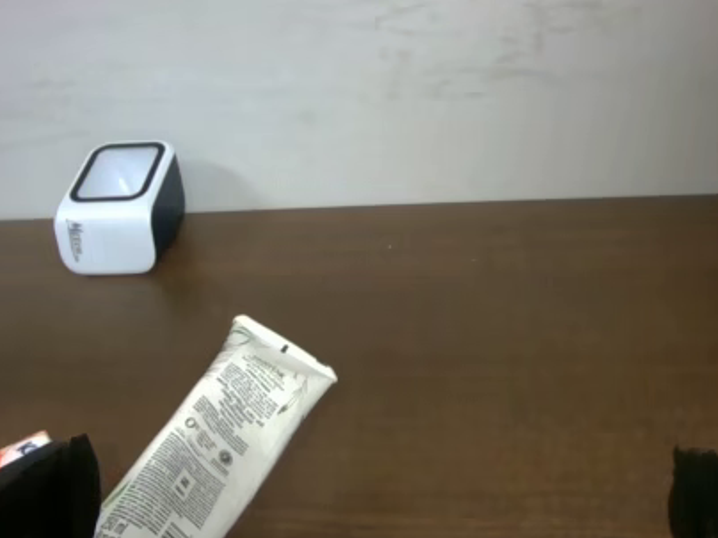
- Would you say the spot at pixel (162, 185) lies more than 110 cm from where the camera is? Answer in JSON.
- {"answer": false}
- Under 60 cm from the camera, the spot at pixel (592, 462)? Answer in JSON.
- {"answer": true}
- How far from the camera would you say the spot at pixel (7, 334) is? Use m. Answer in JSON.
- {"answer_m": 0.458}
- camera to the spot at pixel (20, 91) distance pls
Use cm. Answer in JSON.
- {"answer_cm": 59.7}
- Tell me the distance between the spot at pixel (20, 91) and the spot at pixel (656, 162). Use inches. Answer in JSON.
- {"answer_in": 26.2}
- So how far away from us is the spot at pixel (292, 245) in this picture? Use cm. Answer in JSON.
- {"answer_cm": 56.3}
